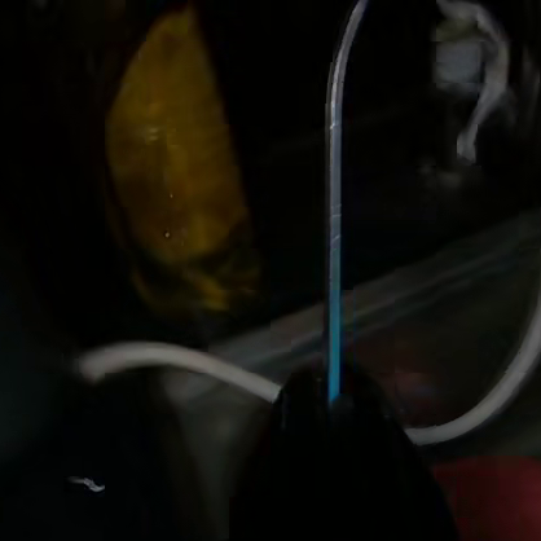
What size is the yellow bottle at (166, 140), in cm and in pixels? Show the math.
Physical size ≈ 15.6 cm
Edges: (143, 40), (206, 314)
Apparent size = √((206 − 143)² + (314 − 40)²) = 281 px
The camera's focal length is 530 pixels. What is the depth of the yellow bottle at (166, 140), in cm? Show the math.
Depth = focal length × physical size / apparent size = 530 × 15.6 / 281 = 29.4 cm
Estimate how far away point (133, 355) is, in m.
0.296
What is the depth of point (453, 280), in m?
0.352
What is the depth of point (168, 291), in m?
0.327
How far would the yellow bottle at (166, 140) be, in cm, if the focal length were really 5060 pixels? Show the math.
Depth = focal length × physical size / apparent size = 5060 × 15.6 / 281 = 280.9 cm
